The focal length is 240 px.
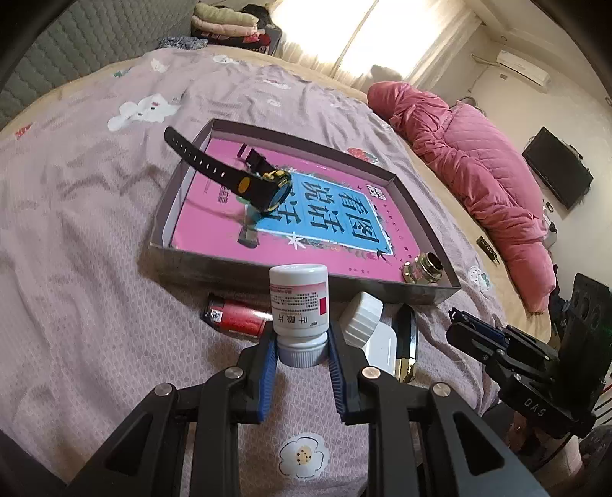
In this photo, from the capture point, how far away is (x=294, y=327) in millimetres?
99

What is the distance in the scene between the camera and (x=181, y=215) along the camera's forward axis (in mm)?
173

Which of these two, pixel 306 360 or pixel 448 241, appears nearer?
pixel 306 360

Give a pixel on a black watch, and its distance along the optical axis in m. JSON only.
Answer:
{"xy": [264, 187], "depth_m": 0.182}

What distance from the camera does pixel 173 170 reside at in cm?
20.0

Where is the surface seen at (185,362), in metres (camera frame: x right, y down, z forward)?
(-0.071, 0.058, 0.122)

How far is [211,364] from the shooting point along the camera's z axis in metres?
0.130

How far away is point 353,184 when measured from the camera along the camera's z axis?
0.329 meters

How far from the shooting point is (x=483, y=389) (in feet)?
0.705

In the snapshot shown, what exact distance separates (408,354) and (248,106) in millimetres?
488

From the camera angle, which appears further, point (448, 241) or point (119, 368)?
point (448, 241)

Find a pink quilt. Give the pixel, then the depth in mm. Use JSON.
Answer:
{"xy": [466, 168], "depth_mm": 627}

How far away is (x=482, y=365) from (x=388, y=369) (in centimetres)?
20.5

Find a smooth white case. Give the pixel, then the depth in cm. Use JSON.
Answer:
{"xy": [381, 344], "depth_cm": 17.7}

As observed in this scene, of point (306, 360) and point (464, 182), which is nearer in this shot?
point (306, 360)

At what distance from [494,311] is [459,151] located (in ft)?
2.218

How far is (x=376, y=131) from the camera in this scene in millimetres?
616

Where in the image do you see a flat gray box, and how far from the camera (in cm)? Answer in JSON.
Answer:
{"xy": [236, 272], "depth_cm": 14.5}

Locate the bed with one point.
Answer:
[77, 268]

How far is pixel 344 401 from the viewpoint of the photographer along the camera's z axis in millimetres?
68

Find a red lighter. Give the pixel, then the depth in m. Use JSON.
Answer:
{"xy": [235, 315], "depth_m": 0.155}

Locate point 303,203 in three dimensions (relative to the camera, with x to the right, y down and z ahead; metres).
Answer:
(0.000, -0.069, 0.248)

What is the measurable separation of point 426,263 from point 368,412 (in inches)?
7.86
